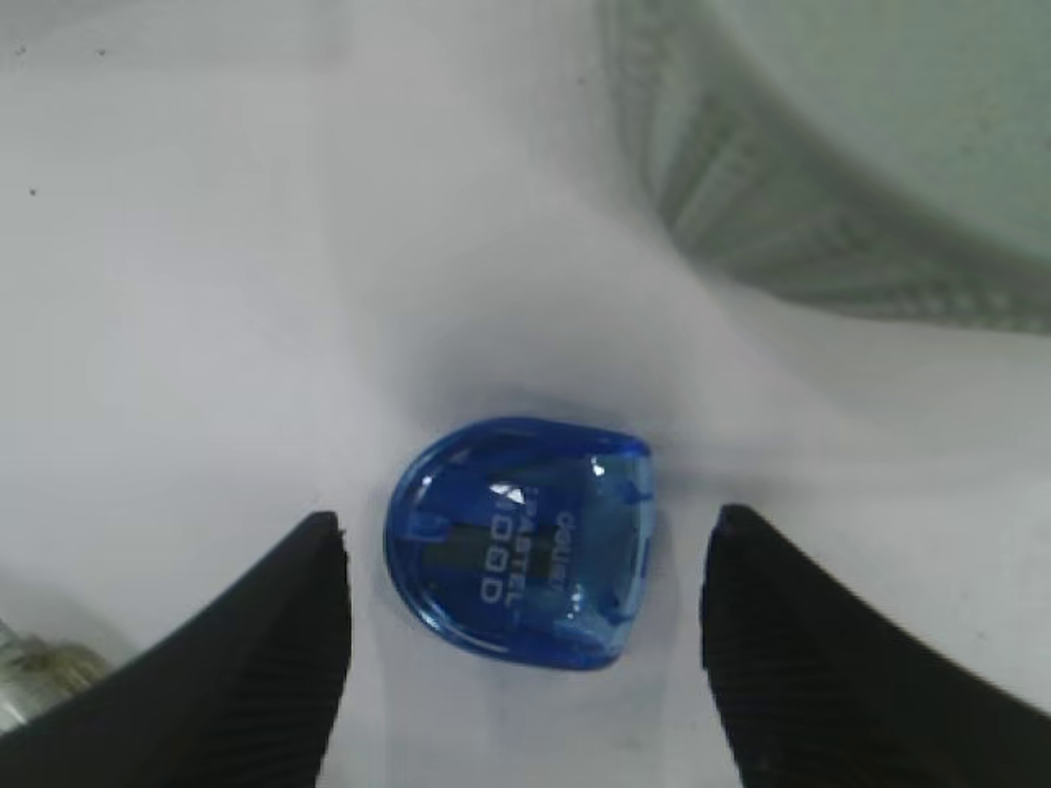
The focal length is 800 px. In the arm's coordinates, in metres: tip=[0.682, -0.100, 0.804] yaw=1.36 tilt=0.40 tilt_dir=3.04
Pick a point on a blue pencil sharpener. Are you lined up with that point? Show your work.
Blue pencil sharpener: at (526, 544)
Where the gripper would land: (521, 532)
Offset right in the image ≈ 0.000 m
Offset up in the image ≈ -0.002 m
Image right, in the arm's axes = (cos(yaw), sin(yaw)) = (cos(1.36), sin(1.36)) = (0.209, 0.978)
Image up, in the arm's axes = (-sin(yaw), cos(yaw)) = (-0.978, 0.209)
Move = offset right × image right + offset up × image up = 0.000 × (0.209, 0.978) + (-0.002) × (-0.978, 0.209) = (0.002, 0.000) m
Goal = tip + move = (0.682, -0.100) + (0.002, 0.000) = (0.684, -0.100) m
Distance to move = √(0.002² + 0.000²) = 0.002 m
Lined up (within 0.02 m)? 0.002 < 0.02, so yes
